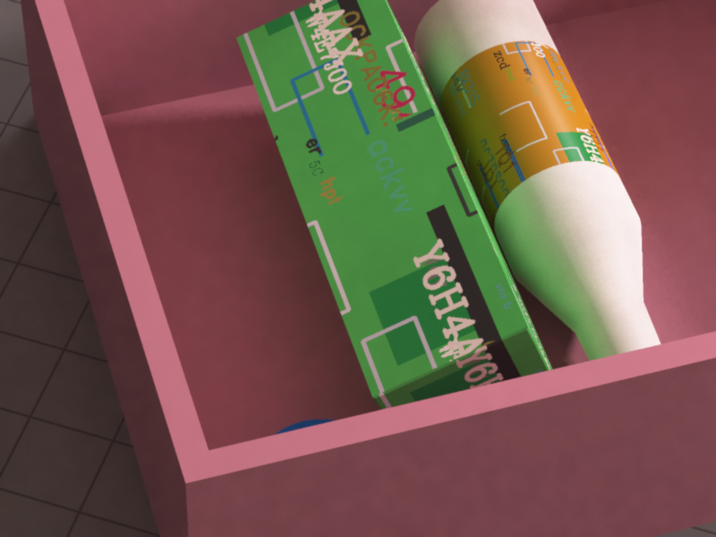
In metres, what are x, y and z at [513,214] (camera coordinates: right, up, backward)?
(0.067, 0.023, -1.054)

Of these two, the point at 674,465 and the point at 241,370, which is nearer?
the point at 674,465

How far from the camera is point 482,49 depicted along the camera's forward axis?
109.8 centimetres

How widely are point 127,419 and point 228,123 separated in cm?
17.8

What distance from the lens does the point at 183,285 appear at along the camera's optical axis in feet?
3.55

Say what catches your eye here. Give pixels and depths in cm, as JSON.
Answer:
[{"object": "box", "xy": [388, 204], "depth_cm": 100.7}]

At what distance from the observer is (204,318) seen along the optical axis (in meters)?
1.07

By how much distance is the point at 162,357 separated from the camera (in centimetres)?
91.2

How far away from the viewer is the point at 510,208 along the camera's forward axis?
105.6cm

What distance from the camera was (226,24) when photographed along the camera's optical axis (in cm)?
112.4

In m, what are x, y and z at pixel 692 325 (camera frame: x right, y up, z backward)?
(0.147, -0.025, -1.076)

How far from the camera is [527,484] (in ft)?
3.11

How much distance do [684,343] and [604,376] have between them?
0.115 ft

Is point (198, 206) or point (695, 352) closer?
point (695, 352)

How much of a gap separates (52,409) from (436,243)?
185 mm

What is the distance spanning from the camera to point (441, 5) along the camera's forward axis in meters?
1.12

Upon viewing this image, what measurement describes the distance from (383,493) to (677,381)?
4.68 inches
